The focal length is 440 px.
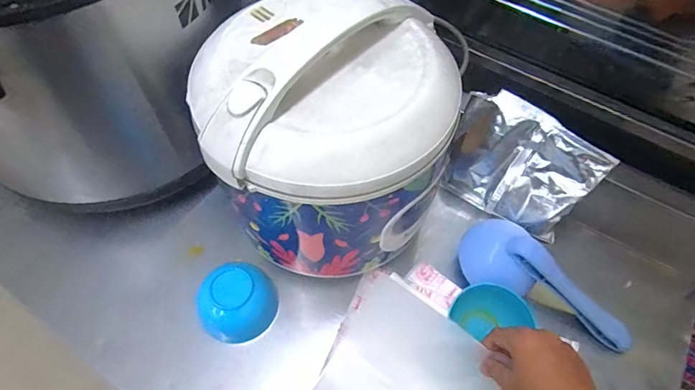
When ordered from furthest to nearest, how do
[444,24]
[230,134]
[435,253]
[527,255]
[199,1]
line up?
[435,253] → [444,24] → [527,255] → [199,1] → [230,134]

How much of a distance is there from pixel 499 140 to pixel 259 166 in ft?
1.023

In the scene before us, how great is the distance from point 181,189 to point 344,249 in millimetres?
251

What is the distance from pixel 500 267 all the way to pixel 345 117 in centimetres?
26.0

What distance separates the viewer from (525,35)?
1.927 ft

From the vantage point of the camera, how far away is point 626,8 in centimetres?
54.2

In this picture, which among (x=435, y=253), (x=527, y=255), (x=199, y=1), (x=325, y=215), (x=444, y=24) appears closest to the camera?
(x=325, y=215)

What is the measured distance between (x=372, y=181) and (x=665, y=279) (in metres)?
0.399

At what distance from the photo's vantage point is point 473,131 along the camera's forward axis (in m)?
0.533

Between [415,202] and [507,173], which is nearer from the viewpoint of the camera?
[415,202]

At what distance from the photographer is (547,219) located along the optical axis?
518mm

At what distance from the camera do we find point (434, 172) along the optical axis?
40.4 cm

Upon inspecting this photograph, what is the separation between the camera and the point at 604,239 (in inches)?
21.39

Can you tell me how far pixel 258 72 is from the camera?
0.342 meters

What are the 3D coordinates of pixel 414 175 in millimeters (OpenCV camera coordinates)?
(58, -17, 373)

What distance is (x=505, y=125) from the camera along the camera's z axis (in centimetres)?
51.2

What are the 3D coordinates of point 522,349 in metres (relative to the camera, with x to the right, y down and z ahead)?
(0.147, 0.130, 0.365)

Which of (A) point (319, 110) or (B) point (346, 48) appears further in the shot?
(B) point (346, 48)

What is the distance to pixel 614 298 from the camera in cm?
51.8

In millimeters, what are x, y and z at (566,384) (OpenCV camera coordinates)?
(170, 147, 337)

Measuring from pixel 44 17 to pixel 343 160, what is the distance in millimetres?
253

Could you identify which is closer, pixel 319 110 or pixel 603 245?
pixel 319 110

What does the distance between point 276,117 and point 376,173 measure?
9.3cm
